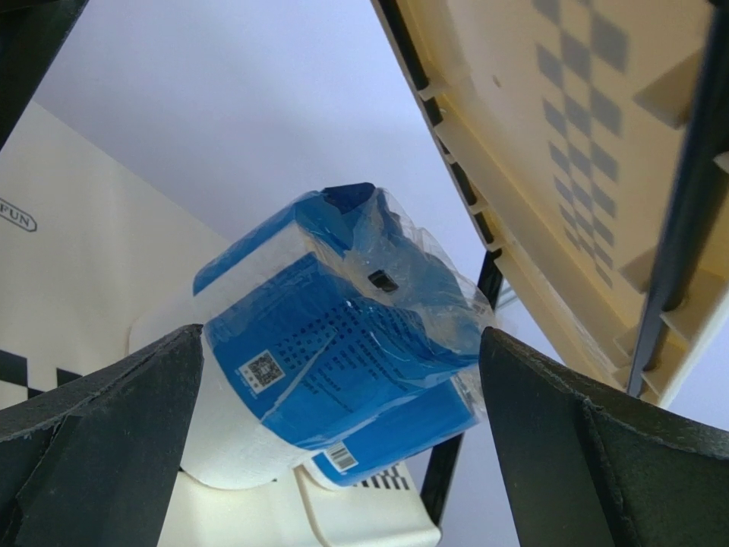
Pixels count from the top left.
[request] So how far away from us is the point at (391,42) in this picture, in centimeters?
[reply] 33.4 centimeters
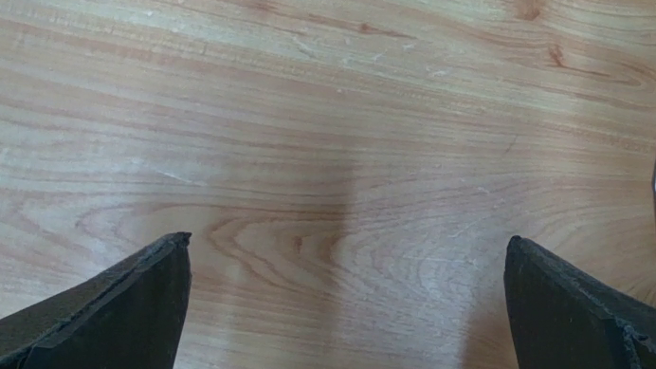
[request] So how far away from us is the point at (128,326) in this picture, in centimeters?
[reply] 10.5 centimeters
